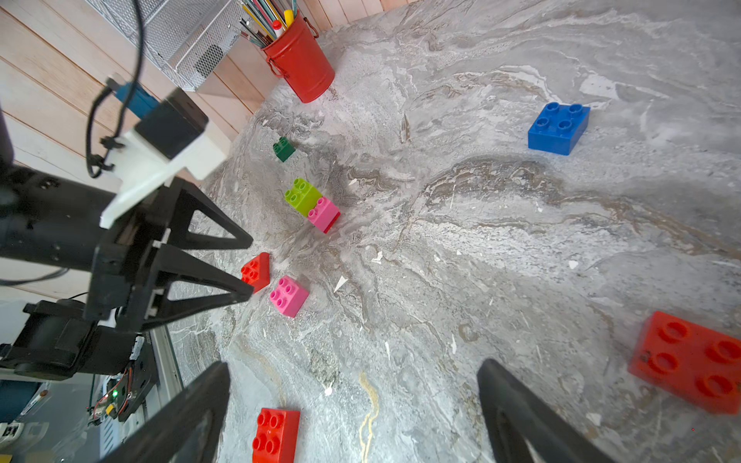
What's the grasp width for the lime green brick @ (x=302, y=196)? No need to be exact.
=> 0.04 meters.
